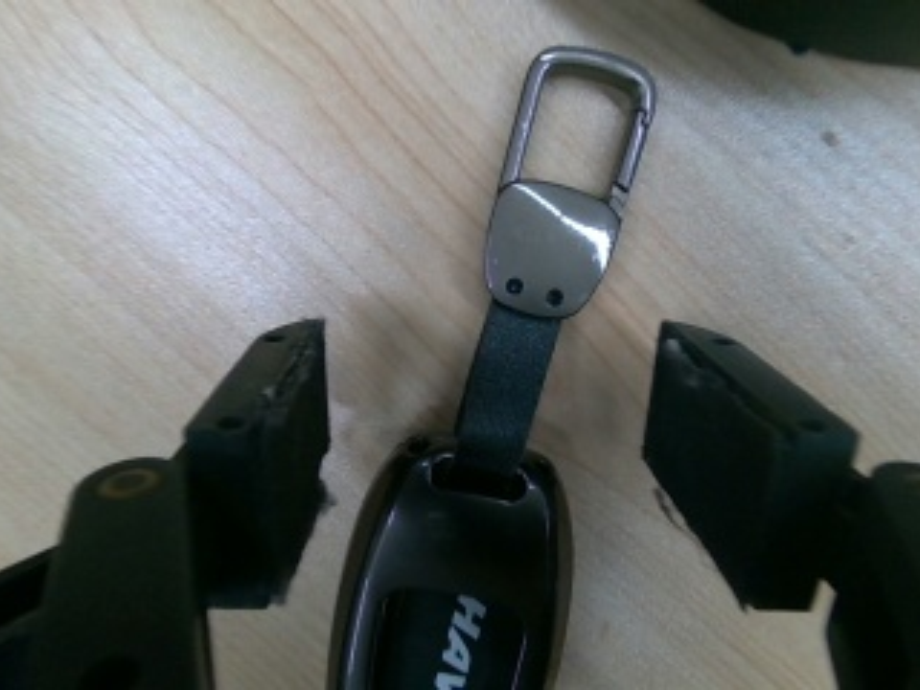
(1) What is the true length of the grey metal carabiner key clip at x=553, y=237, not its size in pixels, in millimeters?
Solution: 44 mm
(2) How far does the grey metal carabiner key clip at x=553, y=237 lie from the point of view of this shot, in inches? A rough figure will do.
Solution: 4 in
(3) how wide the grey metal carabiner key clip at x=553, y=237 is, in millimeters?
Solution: 21 mm
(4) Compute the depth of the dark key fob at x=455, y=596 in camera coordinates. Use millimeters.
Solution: 102 mm
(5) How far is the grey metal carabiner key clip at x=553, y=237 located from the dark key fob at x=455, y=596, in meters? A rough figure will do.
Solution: 0.06 m
